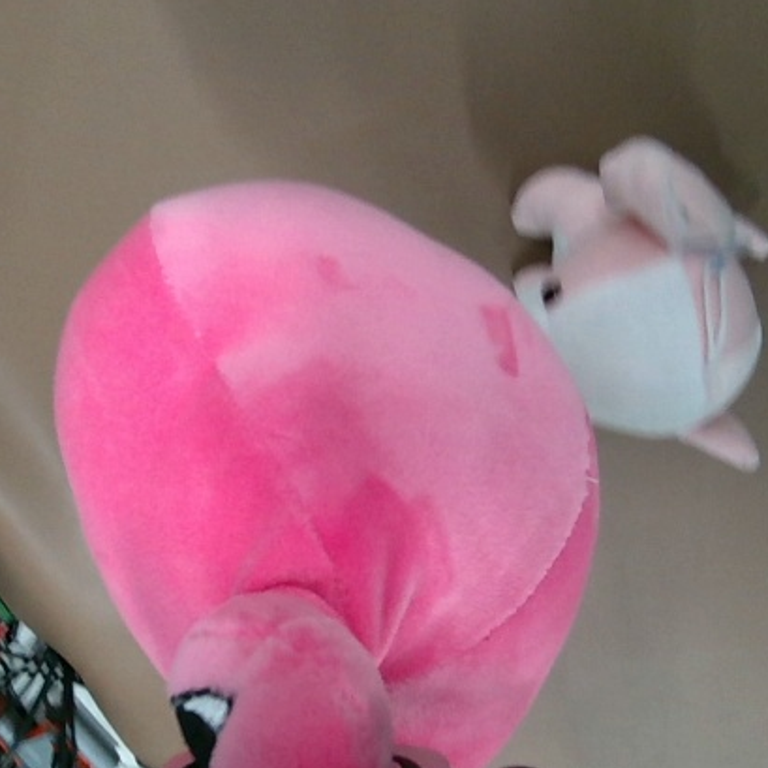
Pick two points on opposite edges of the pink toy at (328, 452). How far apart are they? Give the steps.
True size: about 14.0 cm
Opposite edges: (224, 186), (446, 755)
Size in the image = sqrt((446 - 224)^2 + (755 - 186)^2) = 611 px
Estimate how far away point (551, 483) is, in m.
0.161
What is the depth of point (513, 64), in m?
0.388
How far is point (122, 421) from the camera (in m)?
0.152
